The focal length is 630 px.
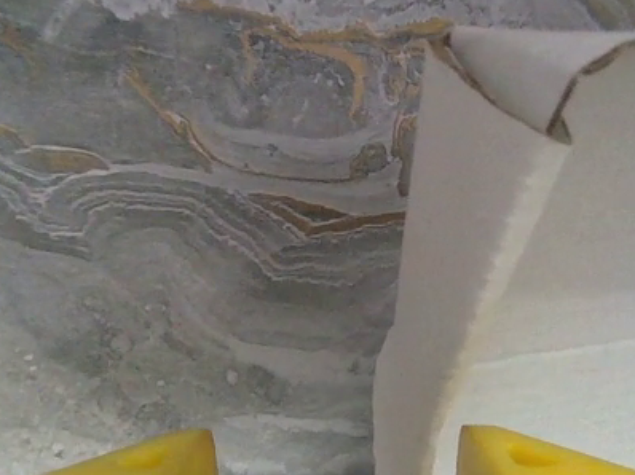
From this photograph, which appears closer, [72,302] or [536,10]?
[72,302]

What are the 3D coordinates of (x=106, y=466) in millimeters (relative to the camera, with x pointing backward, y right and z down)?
(-78, -26, 28)

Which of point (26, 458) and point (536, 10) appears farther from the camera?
point (536, 10)

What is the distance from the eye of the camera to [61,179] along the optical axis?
127mm

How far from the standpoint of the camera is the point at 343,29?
14.0 centimetres

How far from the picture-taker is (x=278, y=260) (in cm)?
13.8

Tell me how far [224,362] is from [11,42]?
7.9 cm

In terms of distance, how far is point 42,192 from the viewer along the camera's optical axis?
0.126 meters

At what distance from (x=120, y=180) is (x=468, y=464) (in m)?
0.087

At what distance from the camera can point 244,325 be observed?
0.448 ft

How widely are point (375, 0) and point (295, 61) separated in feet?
0.078

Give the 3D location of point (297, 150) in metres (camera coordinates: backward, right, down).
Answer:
(-0.138, -0.004, -0.019)

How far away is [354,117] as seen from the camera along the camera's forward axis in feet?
0.462

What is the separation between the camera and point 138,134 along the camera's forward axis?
0.130 meters

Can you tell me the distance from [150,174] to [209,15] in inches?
1.44

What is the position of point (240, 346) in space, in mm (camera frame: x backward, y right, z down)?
(-136, -17, 24)

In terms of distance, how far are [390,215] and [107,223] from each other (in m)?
0.062

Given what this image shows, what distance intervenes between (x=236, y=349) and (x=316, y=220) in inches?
1.30

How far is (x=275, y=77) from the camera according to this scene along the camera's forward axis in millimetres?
137

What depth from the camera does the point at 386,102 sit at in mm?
143
